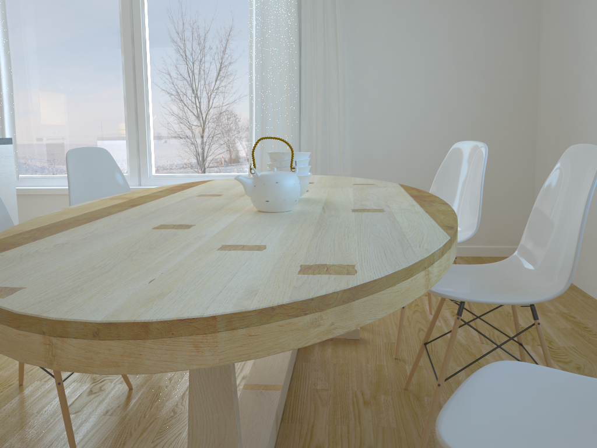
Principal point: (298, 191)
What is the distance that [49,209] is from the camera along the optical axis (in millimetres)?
4227

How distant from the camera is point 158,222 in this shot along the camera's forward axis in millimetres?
1305

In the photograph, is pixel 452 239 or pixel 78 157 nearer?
pixel 452 239

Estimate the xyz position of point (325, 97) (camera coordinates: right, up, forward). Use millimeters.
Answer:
(197, 699, 3828)

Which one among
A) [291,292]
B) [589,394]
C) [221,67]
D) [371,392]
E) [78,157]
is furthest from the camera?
[221,67]

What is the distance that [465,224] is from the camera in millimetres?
2331

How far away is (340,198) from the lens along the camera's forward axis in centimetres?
173

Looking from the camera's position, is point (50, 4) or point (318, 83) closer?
point (318, 83)

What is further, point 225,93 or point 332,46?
point 225,93

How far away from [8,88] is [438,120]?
3.38 meters

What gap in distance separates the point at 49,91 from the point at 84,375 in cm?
291

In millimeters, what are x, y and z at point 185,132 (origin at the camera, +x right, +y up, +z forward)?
(-910, 476, 4141)

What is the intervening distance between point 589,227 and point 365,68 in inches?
72.8

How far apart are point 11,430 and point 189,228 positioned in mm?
1073

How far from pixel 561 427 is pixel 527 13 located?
11.5 feet

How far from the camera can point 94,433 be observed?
165cm

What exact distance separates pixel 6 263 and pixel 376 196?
3.82 feet

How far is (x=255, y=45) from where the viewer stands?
12.6 ft

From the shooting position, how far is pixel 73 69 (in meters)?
4.17

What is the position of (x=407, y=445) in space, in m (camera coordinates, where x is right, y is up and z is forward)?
(0.33, -0.77, 1.57)

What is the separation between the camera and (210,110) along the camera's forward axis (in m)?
4.10

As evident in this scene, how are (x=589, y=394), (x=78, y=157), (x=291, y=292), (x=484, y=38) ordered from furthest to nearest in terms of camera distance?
(x=484, y=38) → (x=78, y=157) → (x=589, y=394) → (x=291, y=292)

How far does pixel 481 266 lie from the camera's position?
182 centimetres
